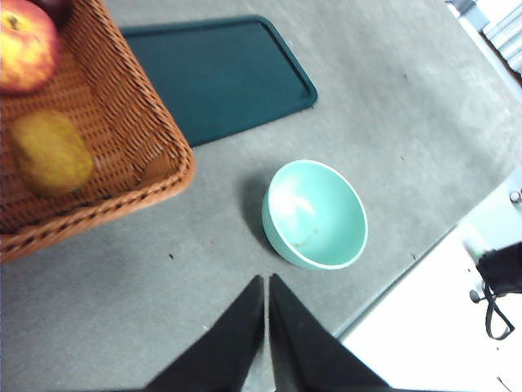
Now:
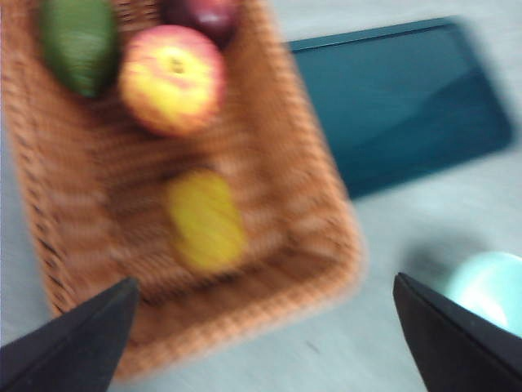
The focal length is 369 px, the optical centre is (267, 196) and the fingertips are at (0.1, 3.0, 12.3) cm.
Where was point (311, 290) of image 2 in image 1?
[157, 191]
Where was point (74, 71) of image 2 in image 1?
out of view
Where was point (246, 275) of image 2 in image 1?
[102, 201]
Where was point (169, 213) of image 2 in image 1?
[17, 140]
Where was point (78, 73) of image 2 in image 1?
out of view
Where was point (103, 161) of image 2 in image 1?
out of view
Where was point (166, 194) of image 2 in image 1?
[13, 127]
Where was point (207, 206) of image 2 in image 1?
[53, 132]
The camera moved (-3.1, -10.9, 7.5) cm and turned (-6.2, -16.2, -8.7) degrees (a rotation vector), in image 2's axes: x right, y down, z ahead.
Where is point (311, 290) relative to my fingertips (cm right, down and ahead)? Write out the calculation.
In image 1: (157, 191)
Lens distortion: small
Without the rotation = (157, 191) rotated by (6.2, 16.2, 8.7) degrees = (269, 143)
Parallax in y = 143 - 290 = -147 px
Pixels from centre = 143 - 196 = -53 px
Depth = (focal length · move down - pixels from centre · move ahead) / parallax = (369 · (-10.9) - (-53) · 7.5) / (-147) = (-4022.1 - (-397.5)) / (-147) = -3624.6 / (-147) = 24.7 cm
Right of the camera = (x - centre x) · depth / focal length = (311 - 267) · 24.7 / 369 = 2.9 cm
Down from the camera = (y - centre y) · depth / focal length = (290 - 196) · 24.7 / 369 = 6.3 cm
From the fingertips = (right, down, depth) - fingertips = (2.9, 6.3, 24.7) - (0.1, 3.0, 12.3) = (2.8, 3.3, 12.4) cm
If I closed now, would that point be between the fingertips? no
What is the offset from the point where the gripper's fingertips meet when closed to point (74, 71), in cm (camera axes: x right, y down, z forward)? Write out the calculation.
In image 1: out of view, so can't triangulate
Depth ≈ 25.6 cm
Right of the camera ≈ -13.2 cm
Down from the camera ≈ -8.6 cm
From the fingertips = (right, down, depth) - fingertips = (-13.2, -8.6, 25.6) - (0.1, 3.0, 12.3) = (-13.3, -11.6, 13.3) cm
If I closed now, would that point be between the fingertips? no
